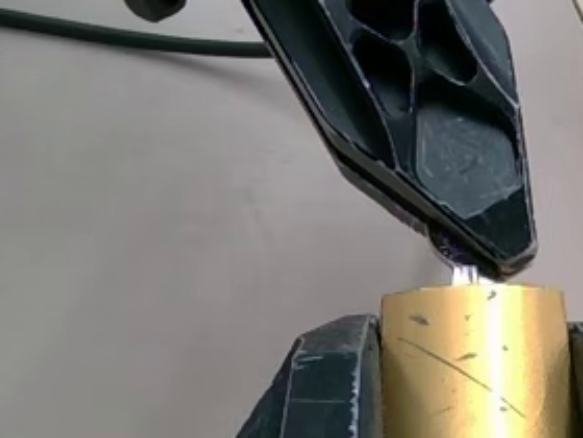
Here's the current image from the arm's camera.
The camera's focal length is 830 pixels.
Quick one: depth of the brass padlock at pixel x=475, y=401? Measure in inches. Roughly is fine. 4 inches
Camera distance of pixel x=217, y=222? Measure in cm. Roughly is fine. 26 centimetres
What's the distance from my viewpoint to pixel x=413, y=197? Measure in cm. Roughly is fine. 11 centimetres
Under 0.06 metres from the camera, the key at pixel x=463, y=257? No
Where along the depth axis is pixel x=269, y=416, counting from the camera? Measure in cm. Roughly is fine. 8 centimetres
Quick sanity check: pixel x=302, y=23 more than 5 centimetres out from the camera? Yes
